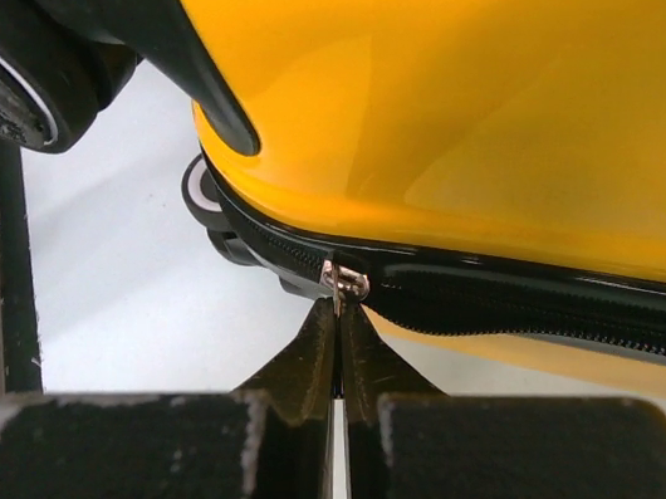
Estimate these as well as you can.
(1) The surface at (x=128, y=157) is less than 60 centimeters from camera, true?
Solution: Yes
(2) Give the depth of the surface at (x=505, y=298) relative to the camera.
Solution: Somewhere near 12.7 centimeters.
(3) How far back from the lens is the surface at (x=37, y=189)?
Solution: Roughly 36.0 centimeters from the viewpoint.
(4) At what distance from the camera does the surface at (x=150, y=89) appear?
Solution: Its depth is about 37.4 centimeters.
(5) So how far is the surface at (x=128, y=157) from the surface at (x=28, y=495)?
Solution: It comes to 35.3 centimeters.
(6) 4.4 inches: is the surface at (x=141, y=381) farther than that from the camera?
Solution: Yes
